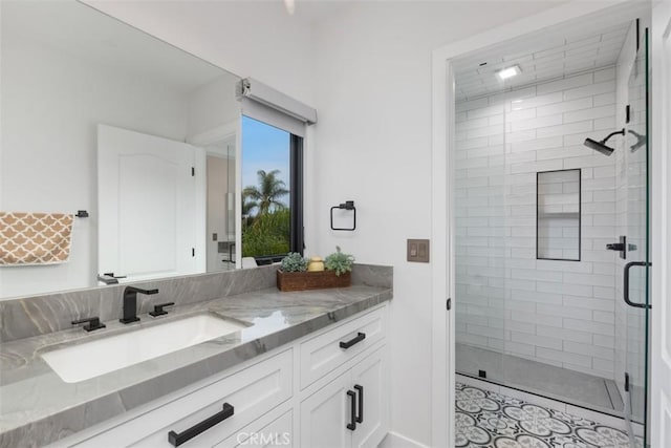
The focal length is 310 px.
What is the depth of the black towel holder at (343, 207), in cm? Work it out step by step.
Endpoints: (347, 200), (347, 231)
True span ≈ 18.7 cm
Apparent span = 231 − 200 = 31 px
Depth = focal length × true span ÷ apparent span = 310 × 18.7 ÷ 31 = 187.0 cm
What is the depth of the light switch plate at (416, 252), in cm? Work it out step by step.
Endpoints: (418, 239), (418, 263)
True span ≈ 12.8 cm
Apparent span = 263 − 239 = 24 px
Depth = focal length × true span ÷ apparent span = 310 × 12.8 ÷ 24 = 165.3 cm
